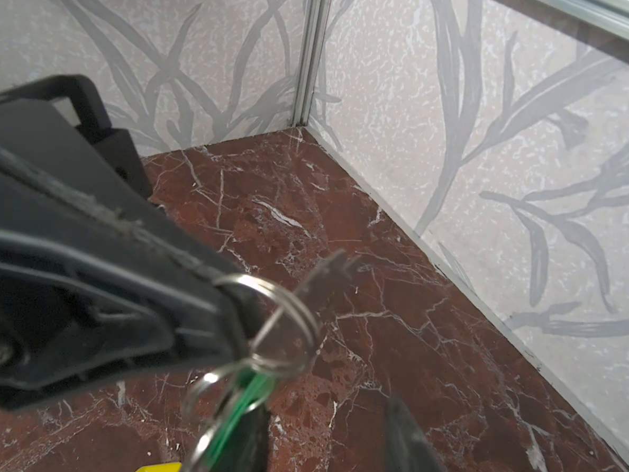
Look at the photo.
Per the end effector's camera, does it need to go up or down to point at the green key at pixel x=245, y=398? up
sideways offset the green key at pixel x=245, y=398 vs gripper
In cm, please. left by 1.7
